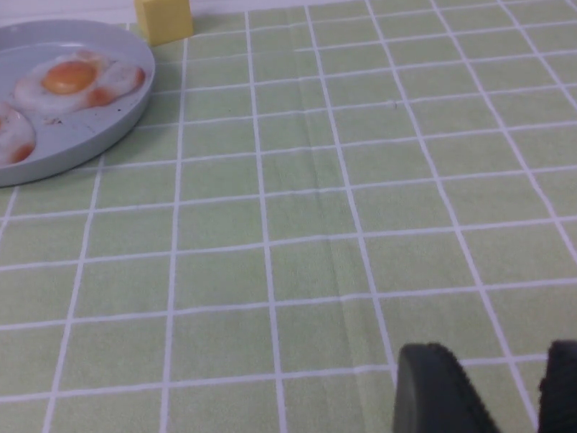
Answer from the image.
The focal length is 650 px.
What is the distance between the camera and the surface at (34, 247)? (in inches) roughly 13.2 in
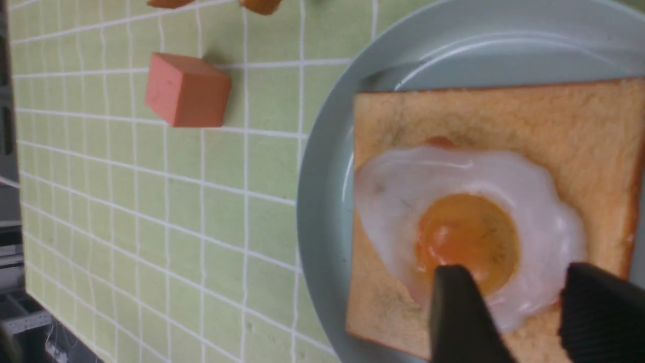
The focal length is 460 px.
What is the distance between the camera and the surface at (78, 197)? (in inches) roughly 19.2 in
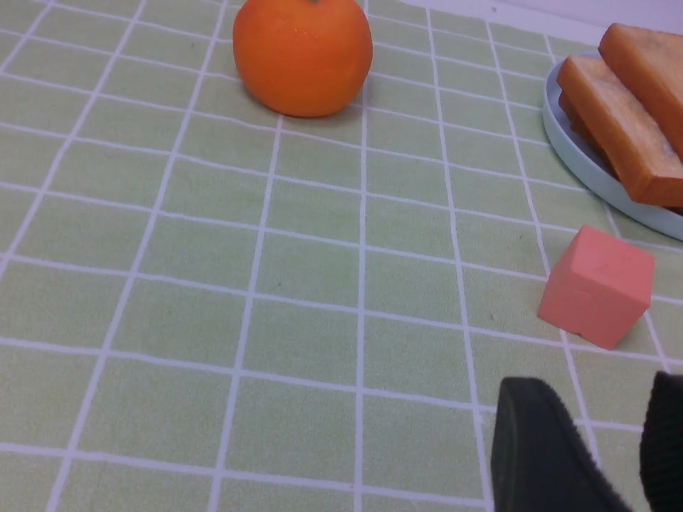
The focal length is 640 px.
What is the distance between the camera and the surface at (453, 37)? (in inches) roughly 19.3 in
